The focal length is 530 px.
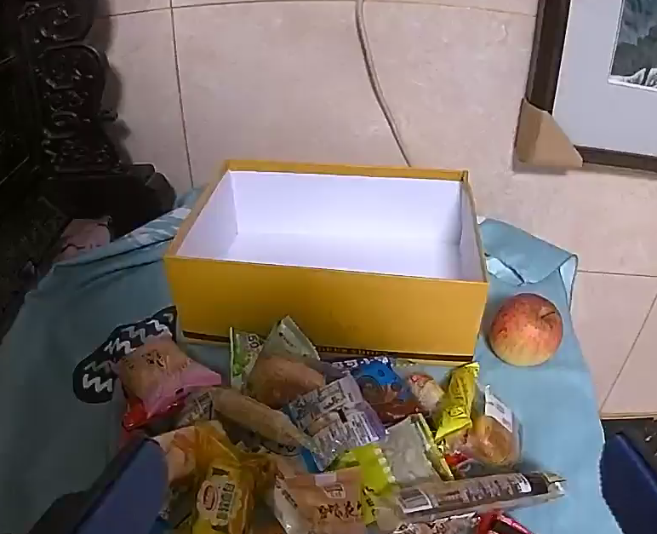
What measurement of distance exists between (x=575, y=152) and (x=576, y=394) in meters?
0.314

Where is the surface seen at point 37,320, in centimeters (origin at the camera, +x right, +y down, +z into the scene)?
(-37.5, 6.4, 59.4)

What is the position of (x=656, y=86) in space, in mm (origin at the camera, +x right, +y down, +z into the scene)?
(423, -245, 561)

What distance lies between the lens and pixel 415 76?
2.107ft

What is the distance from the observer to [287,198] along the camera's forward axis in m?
0.704

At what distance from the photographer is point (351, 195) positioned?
2.255 feet

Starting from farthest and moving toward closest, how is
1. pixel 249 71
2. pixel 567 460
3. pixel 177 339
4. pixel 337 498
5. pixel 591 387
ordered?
pixel 249 71, pixel 177 339, pixel 591 387, pixel 567 460, pixel 337 498

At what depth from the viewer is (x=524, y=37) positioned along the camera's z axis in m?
0.589

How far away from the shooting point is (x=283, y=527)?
393 mm

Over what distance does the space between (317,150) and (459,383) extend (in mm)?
391

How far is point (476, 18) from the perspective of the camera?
584 mm

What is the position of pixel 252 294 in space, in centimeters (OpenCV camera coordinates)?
(-7.6, 2.7, 52.0)

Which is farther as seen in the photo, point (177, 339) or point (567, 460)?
point (177, 339)

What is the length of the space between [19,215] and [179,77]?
0.293 meters

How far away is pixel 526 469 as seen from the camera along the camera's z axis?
436 mm

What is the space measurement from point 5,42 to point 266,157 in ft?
1.368

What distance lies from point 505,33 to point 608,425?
89.1 centimetres

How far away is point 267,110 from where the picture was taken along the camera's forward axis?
2.286 feet

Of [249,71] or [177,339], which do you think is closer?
[177,339]

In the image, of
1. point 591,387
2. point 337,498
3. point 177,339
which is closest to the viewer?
point 337,498

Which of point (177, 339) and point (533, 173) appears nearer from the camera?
point (177, 339)

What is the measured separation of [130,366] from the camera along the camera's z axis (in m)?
0.482

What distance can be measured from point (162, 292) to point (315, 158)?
0.280 metres
